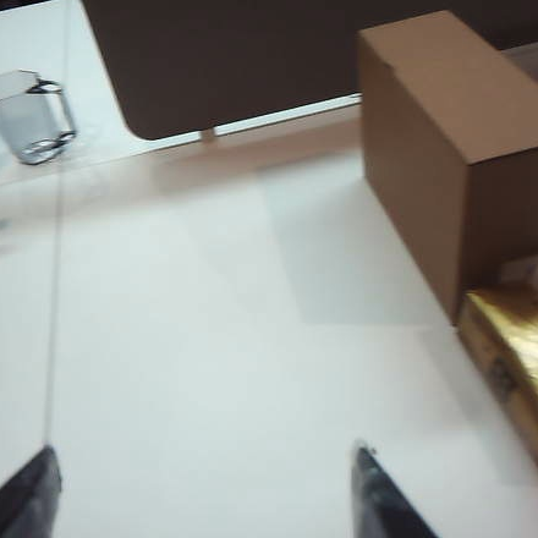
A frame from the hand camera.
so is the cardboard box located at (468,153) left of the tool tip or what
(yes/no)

No.

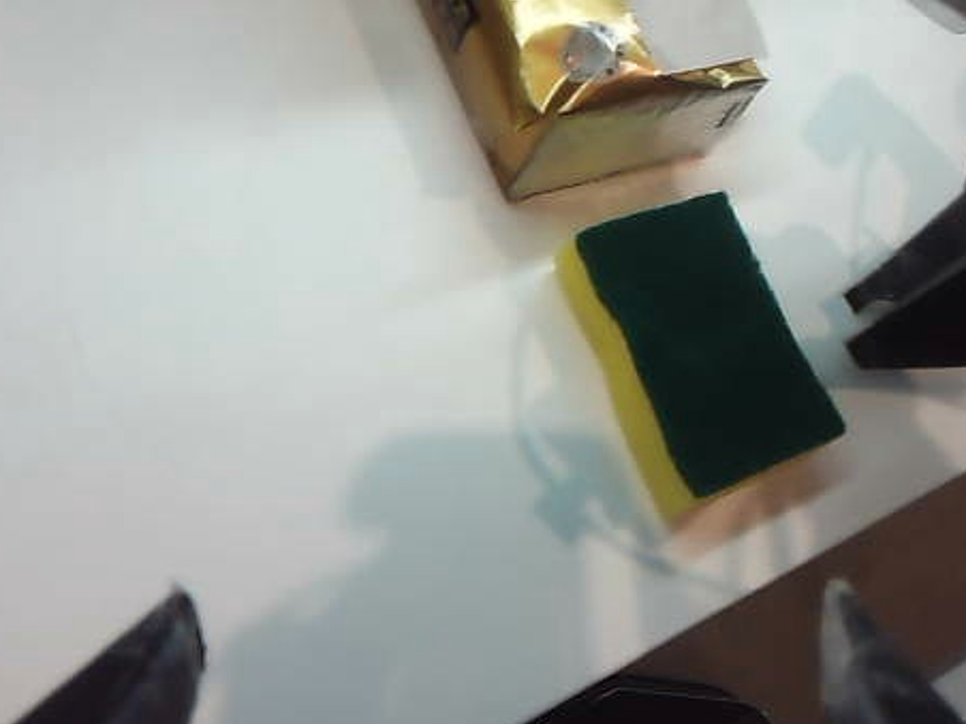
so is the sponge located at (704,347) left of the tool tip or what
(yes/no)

No.

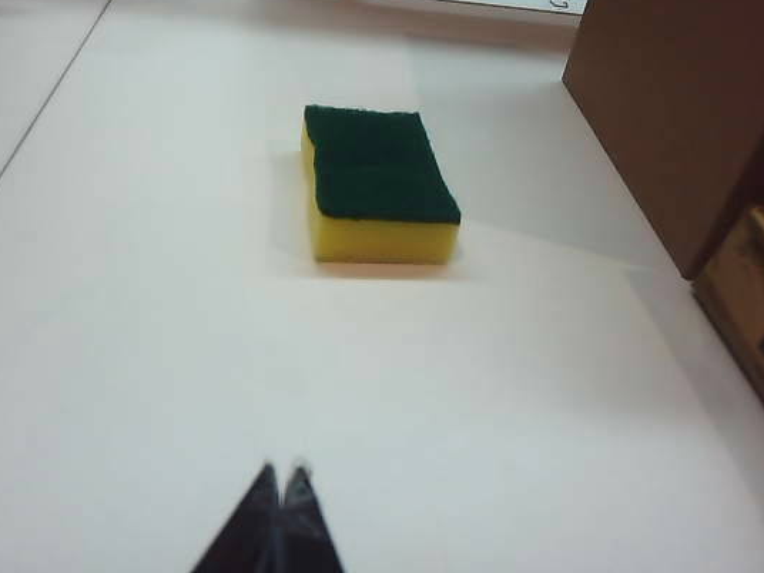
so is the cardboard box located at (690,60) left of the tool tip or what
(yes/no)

No.

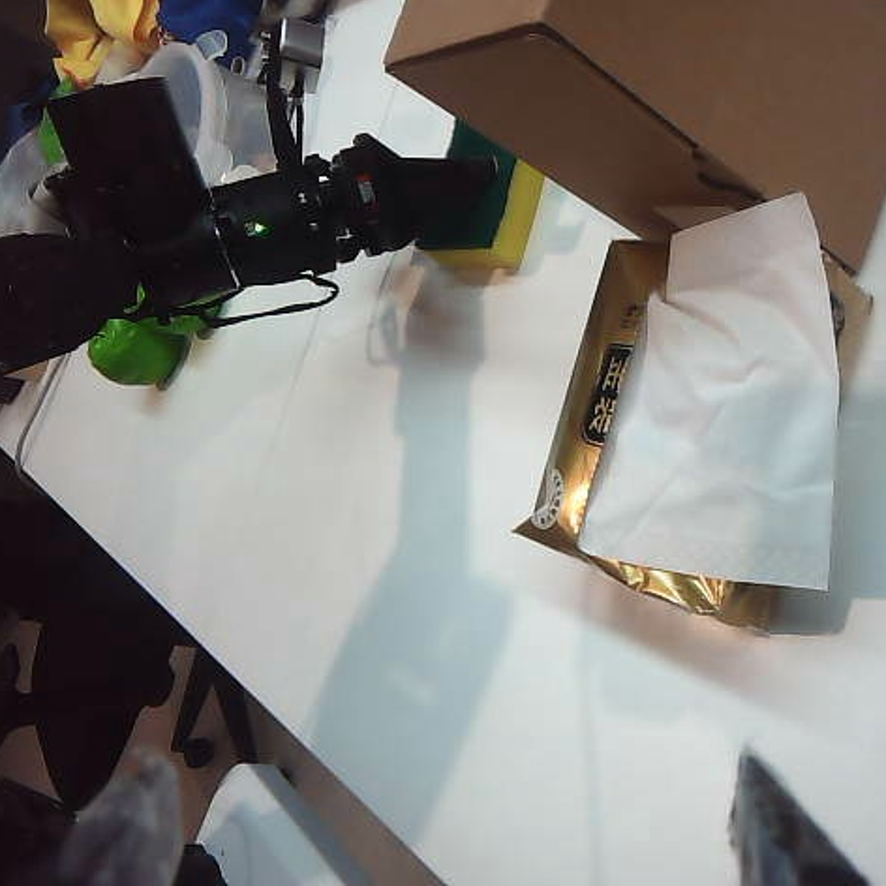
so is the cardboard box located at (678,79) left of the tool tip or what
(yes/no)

No.

